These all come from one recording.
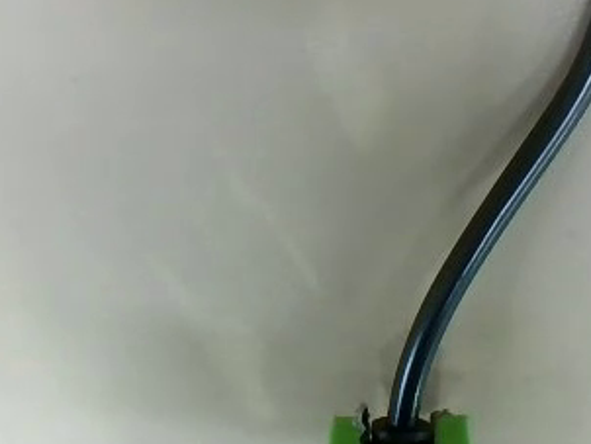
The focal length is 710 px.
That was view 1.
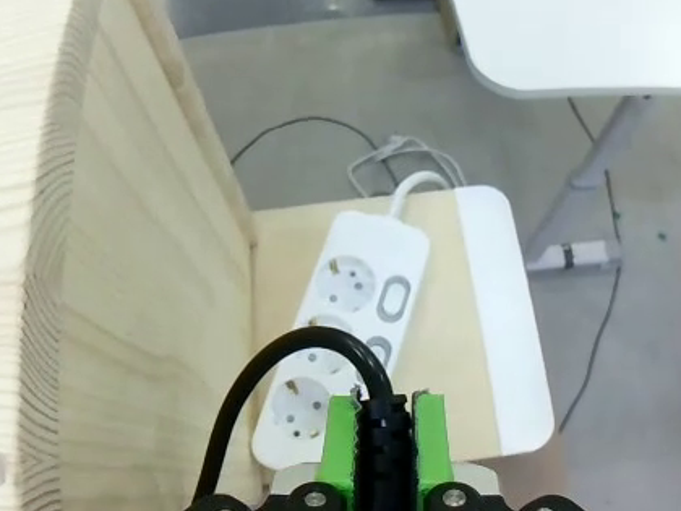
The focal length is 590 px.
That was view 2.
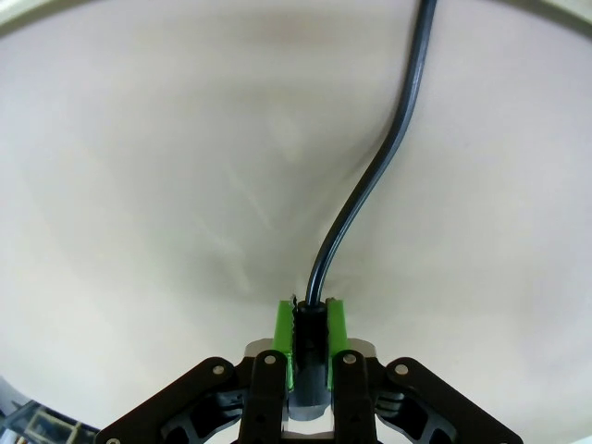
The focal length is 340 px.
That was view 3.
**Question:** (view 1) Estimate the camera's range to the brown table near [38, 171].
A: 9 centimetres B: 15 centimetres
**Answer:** B: 15 centimetres

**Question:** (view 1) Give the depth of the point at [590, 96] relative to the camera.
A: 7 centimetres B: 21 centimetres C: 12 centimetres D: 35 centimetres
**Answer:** C: 12 centimetres

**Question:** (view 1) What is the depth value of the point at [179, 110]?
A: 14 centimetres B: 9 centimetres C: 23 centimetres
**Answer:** A: 14 centimetres

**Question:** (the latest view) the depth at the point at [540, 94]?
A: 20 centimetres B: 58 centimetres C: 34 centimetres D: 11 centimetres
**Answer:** D: 11 centimetres

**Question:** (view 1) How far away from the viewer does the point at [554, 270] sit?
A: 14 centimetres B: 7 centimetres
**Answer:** A: 14 centimetres

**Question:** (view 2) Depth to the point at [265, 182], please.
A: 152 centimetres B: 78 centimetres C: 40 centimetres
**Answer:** A: 152 centimetres

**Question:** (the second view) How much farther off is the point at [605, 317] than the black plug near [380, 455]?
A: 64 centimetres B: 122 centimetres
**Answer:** B: 122 centimetres

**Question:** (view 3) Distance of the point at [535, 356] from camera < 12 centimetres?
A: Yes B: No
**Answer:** B: No

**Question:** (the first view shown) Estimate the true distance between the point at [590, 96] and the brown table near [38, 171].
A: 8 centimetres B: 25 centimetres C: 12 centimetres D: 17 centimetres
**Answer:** C: 12 centimetres

